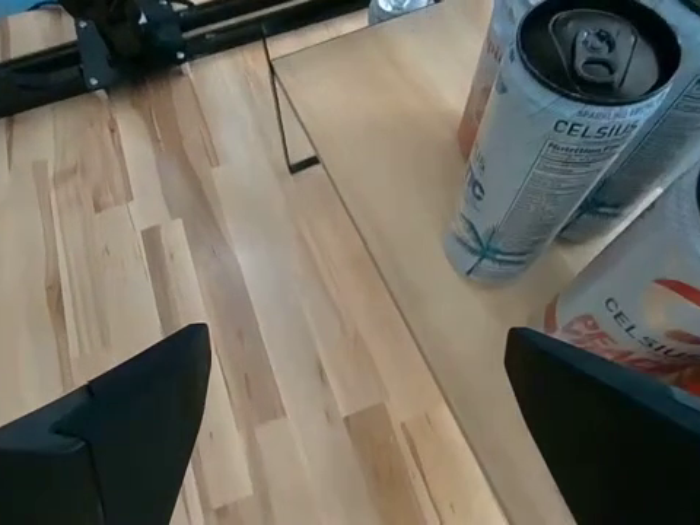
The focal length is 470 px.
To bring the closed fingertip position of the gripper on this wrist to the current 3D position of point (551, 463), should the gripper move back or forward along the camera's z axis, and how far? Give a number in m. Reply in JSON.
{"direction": "back", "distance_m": 0.018}

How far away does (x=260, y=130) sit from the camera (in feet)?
1.775

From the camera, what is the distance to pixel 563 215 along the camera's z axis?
0.222m

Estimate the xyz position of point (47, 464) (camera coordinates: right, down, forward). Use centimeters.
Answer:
(-3.4, 2.2, 5.0)

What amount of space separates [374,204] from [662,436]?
0.265 metres

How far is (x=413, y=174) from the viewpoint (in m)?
0.332

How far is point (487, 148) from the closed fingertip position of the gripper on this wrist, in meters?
0.129

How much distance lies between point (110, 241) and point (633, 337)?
1.535ft

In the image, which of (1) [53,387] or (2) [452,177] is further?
(1) [53,387]

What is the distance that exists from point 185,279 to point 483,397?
12.31 inches

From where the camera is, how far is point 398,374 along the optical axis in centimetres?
42.1

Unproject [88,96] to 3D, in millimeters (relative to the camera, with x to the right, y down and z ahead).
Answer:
(-326, -206, 568)

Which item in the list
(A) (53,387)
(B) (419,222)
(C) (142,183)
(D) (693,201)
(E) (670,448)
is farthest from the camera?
(C) (142,183)

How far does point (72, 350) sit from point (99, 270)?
8.4 cm

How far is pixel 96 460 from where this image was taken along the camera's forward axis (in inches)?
2.33

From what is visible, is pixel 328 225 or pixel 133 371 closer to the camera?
pixel 133 371

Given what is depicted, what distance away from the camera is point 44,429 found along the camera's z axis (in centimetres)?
5.8

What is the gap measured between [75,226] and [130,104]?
0.568 ft

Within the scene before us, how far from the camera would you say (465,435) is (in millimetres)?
262

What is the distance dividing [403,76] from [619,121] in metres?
0.236

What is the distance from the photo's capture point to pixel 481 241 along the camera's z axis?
254 mm

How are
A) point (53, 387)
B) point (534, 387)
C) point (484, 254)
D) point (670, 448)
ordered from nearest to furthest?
point (670, 448) < point (534, 387) < point (484, 254) < point (53, 387)

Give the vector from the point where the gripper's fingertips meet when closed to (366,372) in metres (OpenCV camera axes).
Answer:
(0.009, 0.079, 0.312)

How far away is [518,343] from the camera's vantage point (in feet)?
0.341

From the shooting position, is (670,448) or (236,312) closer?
(670,448)

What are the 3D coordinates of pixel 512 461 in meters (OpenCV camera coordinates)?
(0.086, 0.105, 0.254)

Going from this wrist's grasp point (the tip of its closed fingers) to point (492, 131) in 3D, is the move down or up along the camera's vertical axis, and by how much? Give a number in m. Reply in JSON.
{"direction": "up", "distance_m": 0.072}
